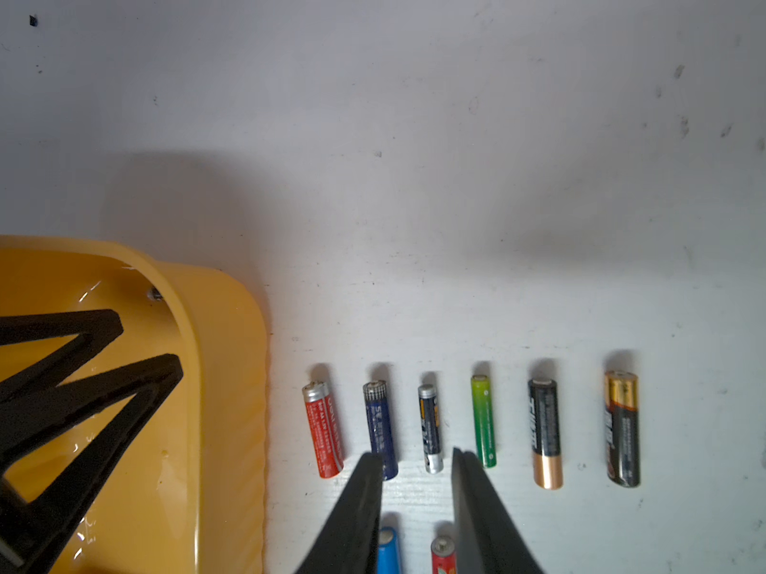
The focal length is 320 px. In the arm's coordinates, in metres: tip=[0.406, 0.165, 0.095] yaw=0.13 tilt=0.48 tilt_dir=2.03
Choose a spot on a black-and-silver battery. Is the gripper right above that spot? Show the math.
Black-and-silver battery: pixel (427, 389)
Where the gripper would land: (438, 384)
Gap right in the image ≈ -0.005 m
Gap up in the image ≈ -0.001 m
Image right, in the arm's axes = (cos(yaw), sin(yaw)) = (cos(0.13), sin(0.13)) = (0.992, 0.130)
Image up, in the arm's axes = (-sin(yaw), cos(yaw)) = (-0.130, 0.992)
Move = gap right · image right + gap up · image up = -0.005 · (0.992, 0.130) + (-0.001) · (-0.130, 0.992) = (-0.005, -0.002) m
Target = tip + move = (0.406, 0.165) + (-0.005, -0.002) = (0.401, 0.163) m
Length of the move = √((-0.005)² + (-0.002)²) = 0.005 m
Lined up (within 0.02 m)? 0.005 < 0.02, so yes
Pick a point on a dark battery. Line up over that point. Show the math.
Dark battery: pixel (622, 399)
Where the gripper would land: (438, 384)
Gap right in the image ≈ 0.087 m
Gap up in the image ≈ 0.001 m
Image right, in the arm's axes = (cos(yaw), sin(yaw)) = (cos(0.13), sin(0.13)) = (0.992, 0.130)
Image up, in the arm's axes = (-sin(yaw), cos(yaw)) = (-0.130, 0.992)
Move = gap right · image right + gap up · image up = 0.087 · (0.992, 0.130) + 0.001 · (-0.130, 0.992) = (0.086, 0.012) m
Target = tip + move = (0.406, 0.165) + (0.086, 0.012) = (0.492, 0.177) m
Length of the move = √(0.086² + 0.012²) = 0.087 m
Lined up before moving (within 0.02 m)? 0.087 ≥ 0.02, so no
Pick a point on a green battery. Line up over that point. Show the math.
Green battery: pixel (478, 381)
Where the gripper would land: (438, 384)
Gap right in the image ≈ 0.021 m
Gap up in the image ≈ 0.004 m
Image right, in the arm's axes = (cos(yaw), sin(yaw)) = (cos(0.13), sin(0.13)) = (0.992, 0.130)
Image up, in the arm's axes = (-sin(yaw), cos(yaw)) = (-0.130, 0.992)
Move = gap right · image right + gap up · image up = 0.021 · (0.992, 0.130) + 0.004 · (-0.130, 0.992) = (0.020, 0.007) m
Target = tip + move = (0.406, 0.165) + (0.020, 0.007) = (0.426, 0.172) m
Length of the move = √(0.020² + 0.007²) = 0.021 m
Lined up before moving (within 0.02 m)? 0.021 ≥ 0.02, so no
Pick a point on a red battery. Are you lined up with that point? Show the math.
Red battery: pixel (318, 401)
Where the gripper would land: (438, 384)
Gap right in the image ≈ -0.064 m
Gap up in the image ≈ -0.010 m
Image right, in the arm's axes = (cos(yaw), sin(yaw)) = (cos(0.13), sin(0.13)) = (0.992, 0.130)
Image up, in the arm's axes = (-sin(yaw), cos(yaw)) = (-0.130, 0.992)
Move = gap right · image right + gap up · image up = -0.064 · (0.992, 0.130) + (-0.010) · (-0.130, 0.992) = (-0.062, -0.018) m
Target = tip + move = (0.406, 0.165) + (-0.062, -0.018) = (0.344, 0.147) m
Length of the move = √((-0.062)² + (-0.018)²) = 0.065 m
Lined up (within 0.02 m)? 0.065 ≥ 0.02, so no
